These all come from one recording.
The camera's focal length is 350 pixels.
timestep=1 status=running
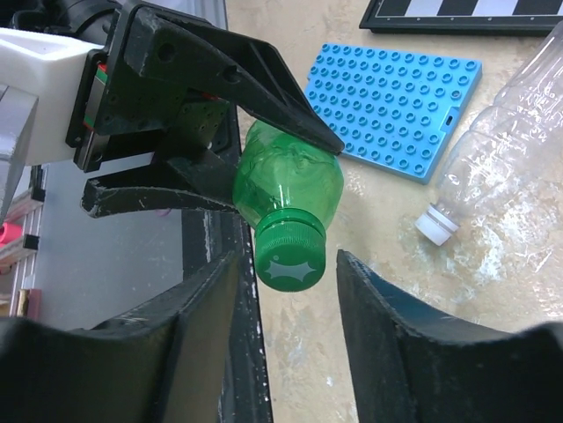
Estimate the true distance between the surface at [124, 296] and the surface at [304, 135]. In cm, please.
44.5
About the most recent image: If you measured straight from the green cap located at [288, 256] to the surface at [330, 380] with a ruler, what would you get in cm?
25.1
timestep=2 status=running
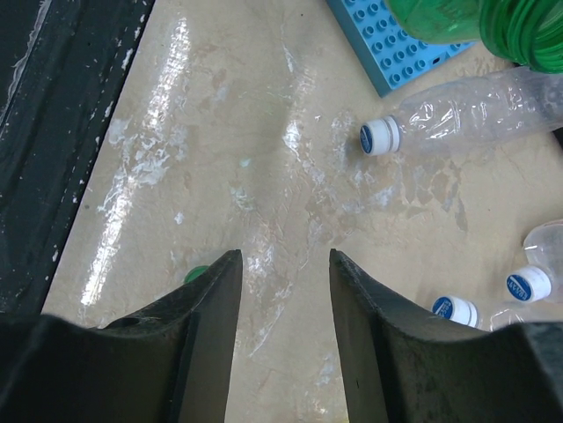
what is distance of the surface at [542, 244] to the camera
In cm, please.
33.7
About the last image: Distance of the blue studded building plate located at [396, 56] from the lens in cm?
30.8
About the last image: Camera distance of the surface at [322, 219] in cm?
30.4
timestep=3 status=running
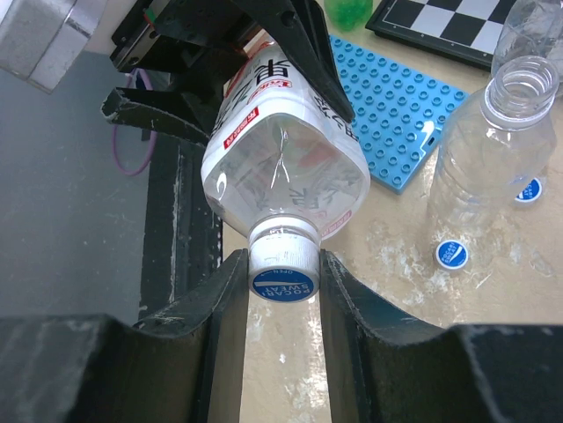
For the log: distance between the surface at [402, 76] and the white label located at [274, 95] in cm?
28.1
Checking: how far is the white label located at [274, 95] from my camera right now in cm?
16.0
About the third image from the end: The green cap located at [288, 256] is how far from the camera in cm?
13.6
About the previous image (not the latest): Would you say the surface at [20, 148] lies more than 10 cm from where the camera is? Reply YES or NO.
YES.
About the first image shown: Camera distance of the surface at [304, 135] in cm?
18.7
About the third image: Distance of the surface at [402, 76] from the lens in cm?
38.5
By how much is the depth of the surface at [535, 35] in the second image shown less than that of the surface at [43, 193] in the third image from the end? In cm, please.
65.5
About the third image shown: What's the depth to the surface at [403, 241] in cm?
36.0
